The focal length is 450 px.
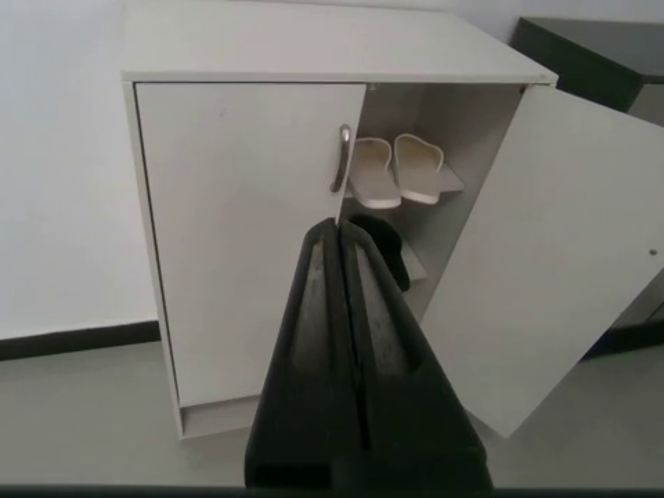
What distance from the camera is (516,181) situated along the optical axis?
640 millimetres

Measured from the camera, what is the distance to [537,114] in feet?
1.917

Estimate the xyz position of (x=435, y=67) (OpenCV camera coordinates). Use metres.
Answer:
(0.113, -0.202, 0.513)

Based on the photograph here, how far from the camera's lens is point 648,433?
3.937 ft

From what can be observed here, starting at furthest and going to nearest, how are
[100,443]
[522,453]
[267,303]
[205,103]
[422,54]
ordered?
[522,453] → [100,443] → [267,303] → [422,54] → [205,103]

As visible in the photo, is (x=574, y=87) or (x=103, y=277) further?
(x=103, y=277)

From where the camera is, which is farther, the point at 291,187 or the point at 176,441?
the point at 176,441

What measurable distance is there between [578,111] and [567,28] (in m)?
0.321

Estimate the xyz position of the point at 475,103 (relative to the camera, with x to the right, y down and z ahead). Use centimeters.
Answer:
(21.3, -21.8, 69.7)

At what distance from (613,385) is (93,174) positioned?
136.7cm

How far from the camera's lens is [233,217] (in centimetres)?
54.4

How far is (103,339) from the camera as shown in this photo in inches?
39.04

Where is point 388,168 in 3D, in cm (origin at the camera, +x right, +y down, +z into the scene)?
(8.5, -12.5, 71.0)

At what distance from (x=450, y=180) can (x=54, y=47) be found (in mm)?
615

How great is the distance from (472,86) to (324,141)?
0.994 ft

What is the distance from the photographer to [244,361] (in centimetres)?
76.4

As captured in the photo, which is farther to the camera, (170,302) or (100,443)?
(100,443)

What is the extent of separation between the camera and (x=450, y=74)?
502mm

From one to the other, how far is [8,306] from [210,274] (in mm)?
570

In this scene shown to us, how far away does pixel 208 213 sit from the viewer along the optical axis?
527mm

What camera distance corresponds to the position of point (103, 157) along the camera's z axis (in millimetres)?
726

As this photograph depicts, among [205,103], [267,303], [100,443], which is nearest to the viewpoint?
[205,103]

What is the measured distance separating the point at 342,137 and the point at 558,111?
0.270 metres
